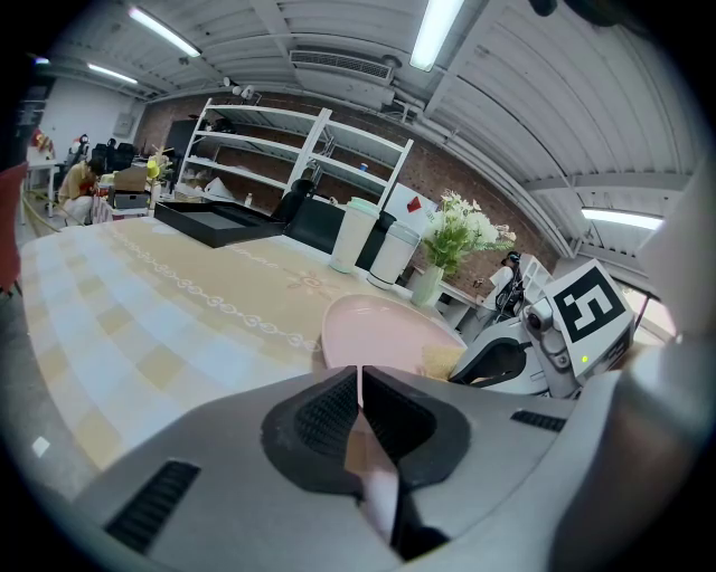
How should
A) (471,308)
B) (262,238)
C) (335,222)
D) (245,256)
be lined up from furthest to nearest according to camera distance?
(471,308) > (335,222) > (262,238) > (245,256)

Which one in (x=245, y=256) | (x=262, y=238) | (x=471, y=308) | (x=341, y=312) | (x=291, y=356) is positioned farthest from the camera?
(x=471, y=308)

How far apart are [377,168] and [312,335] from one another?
251.9 cm

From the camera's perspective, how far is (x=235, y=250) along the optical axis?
281 millimetres

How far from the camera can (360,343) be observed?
7.98 inches

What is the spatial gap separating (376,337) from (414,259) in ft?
7.960

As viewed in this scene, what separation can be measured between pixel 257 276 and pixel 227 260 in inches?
2.55

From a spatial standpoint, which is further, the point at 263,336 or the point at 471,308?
the point at 471,308

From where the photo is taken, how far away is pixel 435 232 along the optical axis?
37.7cm

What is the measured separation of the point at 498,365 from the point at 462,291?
290.7cm

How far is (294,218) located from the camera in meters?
1.274

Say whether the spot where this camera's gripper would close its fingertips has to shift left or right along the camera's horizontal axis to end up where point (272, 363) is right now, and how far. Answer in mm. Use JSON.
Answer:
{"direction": "left", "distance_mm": 83}

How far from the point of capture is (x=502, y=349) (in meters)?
0.150

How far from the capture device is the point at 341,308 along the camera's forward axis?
0.731 feet

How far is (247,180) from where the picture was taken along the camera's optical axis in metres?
1.954

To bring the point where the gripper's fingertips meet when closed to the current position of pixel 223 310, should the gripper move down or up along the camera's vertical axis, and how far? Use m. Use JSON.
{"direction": "up", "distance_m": 0.026}

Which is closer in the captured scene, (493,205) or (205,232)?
(205,232)

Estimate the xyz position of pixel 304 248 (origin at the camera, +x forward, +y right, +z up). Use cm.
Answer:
(49.8, -16.4, 11.2)

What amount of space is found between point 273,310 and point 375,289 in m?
0.286

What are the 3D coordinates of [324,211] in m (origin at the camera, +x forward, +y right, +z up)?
(1.341, -0.281, 0.618)

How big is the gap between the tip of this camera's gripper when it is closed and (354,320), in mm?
128

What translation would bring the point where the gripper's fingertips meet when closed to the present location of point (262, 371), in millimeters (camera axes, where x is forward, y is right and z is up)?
(10, -87, -18)

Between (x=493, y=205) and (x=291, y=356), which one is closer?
(x=291, y=356)

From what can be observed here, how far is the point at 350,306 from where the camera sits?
24.5 centimetres

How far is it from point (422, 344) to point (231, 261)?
13.63 inches

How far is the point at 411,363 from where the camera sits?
208mm

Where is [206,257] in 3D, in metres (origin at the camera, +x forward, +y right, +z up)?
(0.215, -0.244, 0.044)
